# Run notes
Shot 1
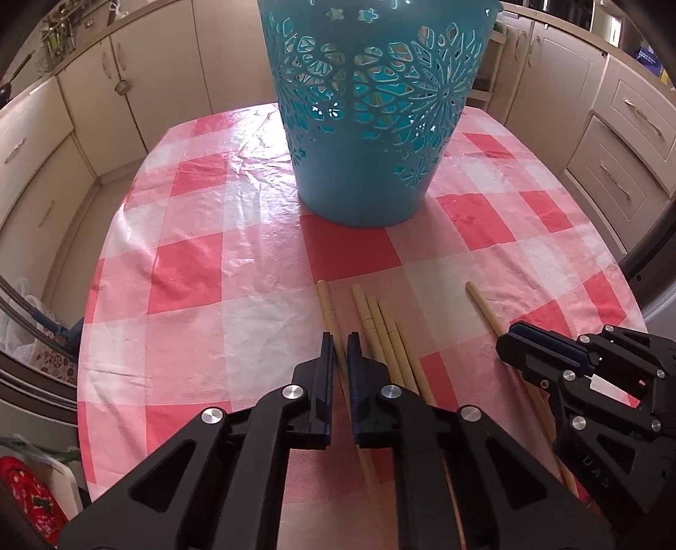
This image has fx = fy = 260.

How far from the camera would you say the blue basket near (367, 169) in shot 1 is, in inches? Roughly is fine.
Around 5 in
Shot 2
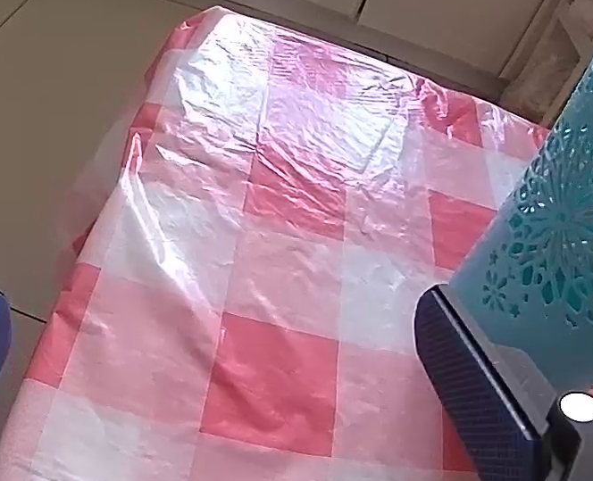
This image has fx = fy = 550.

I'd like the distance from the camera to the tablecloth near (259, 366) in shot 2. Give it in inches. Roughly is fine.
Around 10 in
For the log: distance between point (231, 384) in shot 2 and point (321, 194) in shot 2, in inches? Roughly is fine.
Around 5 in
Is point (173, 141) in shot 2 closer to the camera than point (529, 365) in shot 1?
No
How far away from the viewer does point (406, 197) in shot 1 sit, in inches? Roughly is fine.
Around 7 in
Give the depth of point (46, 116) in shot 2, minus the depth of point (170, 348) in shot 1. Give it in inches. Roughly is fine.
29 in
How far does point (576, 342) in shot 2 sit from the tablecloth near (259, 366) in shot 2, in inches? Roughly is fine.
Around 6 in
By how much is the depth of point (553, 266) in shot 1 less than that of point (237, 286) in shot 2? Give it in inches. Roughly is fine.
4 in
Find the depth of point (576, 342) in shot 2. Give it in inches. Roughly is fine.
Around 9 in
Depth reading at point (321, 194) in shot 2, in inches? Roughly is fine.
Around 13 in
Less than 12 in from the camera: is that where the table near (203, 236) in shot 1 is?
Yes
